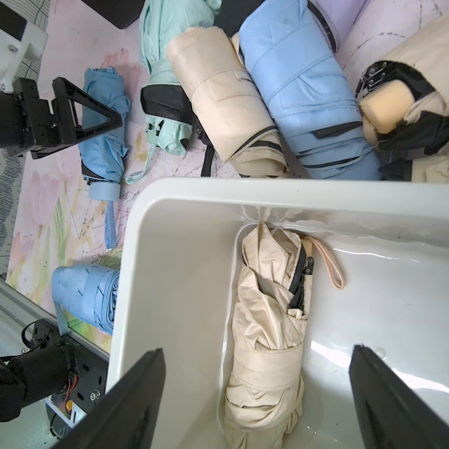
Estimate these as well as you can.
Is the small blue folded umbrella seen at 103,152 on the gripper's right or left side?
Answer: left
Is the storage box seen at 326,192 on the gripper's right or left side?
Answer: right
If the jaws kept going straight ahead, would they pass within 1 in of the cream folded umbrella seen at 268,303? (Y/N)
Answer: N
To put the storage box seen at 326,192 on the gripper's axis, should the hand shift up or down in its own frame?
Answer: up
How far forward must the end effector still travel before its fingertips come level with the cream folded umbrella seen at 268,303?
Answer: around 8.8 cm
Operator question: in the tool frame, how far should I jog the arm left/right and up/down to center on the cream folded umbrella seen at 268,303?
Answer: right 1.0 cm, down 5.7 cm
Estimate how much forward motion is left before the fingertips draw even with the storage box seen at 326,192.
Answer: around 3.2 cm
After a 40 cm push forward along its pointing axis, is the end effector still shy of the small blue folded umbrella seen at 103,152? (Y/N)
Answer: N
